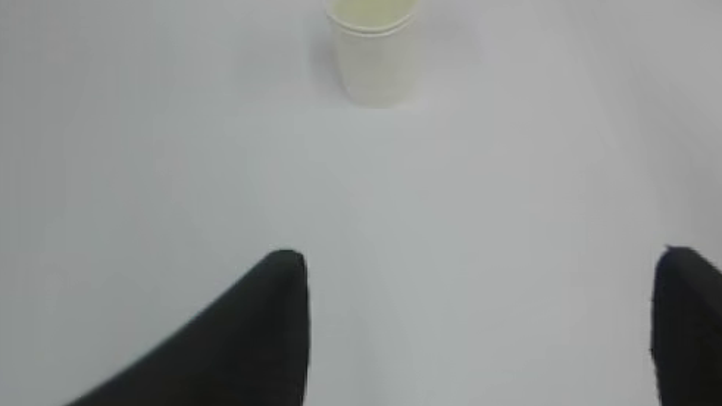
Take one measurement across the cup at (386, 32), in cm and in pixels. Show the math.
Physical size ≈ 5.4 cm
Endpoints: (333, 32), (416, 32)
Size in pixels = 416 - 333 = 83 px
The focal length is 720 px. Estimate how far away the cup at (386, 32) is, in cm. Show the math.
Distance from the camera = focal length × physical size / size in pixels = 720 × 5.4 / 83 = 46.8 cm
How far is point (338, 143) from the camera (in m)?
0.497
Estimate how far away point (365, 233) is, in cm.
44.7
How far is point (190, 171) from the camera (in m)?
0.475
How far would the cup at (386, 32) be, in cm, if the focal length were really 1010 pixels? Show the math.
Distance from the camera = focal length × physical size / size in pixels = 1010 × 5.4 / 83 = 65.7 cm
